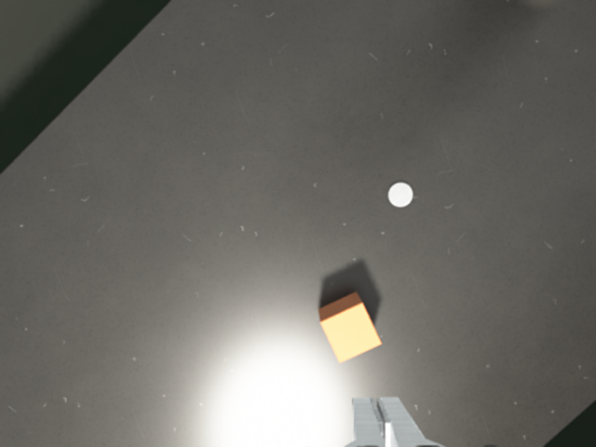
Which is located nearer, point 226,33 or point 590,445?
point 226,33

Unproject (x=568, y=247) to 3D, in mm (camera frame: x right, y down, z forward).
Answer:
(284, 25, 430)

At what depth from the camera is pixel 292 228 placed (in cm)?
43.0

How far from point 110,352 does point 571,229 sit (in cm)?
50.5

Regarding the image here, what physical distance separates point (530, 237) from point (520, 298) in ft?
0.216

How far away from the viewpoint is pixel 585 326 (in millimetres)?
436

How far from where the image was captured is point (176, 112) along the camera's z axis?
0.422 metres

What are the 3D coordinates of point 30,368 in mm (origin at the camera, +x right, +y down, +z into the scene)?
(-288, 156, 441)

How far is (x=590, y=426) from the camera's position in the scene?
647 mm

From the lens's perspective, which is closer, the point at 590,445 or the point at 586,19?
the point at 586,19

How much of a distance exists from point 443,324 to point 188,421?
0.294 metres

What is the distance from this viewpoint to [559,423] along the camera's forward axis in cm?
44.3

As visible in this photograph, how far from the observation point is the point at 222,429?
0.445 m

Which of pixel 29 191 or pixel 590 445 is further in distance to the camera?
pixel 590 445

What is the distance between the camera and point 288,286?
0.434 metres

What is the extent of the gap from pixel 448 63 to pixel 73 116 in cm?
38.9

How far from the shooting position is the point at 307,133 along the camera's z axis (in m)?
0.423
